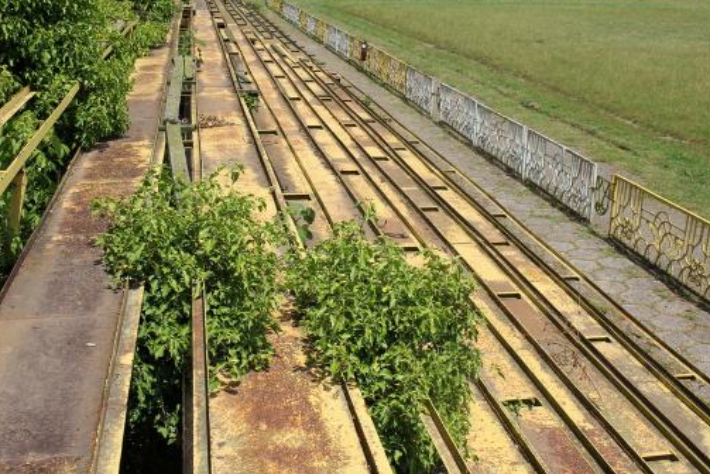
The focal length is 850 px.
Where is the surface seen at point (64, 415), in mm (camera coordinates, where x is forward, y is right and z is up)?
(4906, -1680, -1032)

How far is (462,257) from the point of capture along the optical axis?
40.9 feet

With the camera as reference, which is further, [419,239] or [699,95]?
[699,95]

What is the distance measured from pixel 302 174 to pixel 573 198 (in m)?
5.02

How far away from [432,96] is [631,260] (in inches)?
427

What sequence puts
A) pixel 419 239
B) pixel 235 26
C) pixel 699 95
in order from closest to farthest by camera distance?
pixel 419 239 → pixel 699 95 → pixel 235 26

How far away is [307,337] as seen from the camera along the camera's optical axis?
7598 mm

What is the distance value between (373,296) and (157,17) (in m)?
22.2

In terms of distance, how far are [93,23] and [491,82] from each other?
22.7 meters

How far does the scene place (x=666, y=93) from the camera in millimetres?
28319

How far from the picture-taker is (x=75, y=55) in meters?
9.61

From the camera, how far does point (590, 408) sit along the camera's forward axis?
856cm

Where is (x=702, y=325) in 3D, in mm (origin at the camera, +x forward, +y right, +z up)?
(10826, 4375, -1111)

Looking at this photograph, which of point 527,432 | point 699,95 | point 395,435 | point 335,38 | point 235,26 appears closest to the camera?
point 395,435

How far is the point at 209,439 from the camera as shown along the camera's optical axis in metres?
5.77

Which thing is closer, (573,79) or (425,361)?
(425,361)

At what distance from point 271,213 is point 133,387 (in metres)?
5.50

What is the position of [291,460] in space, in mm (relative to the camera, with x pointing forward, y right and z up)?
(5910, -440, -1549)

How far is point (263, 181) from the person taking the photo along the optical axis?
14208mm

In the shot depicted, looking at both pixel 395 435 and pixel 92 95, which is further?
pixel 92 95

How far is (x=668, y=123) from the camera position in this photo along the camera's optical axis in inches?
929

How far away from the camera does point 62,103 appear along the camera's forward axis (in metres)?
8.98

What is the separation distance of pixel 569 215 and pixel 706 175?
15.0ft
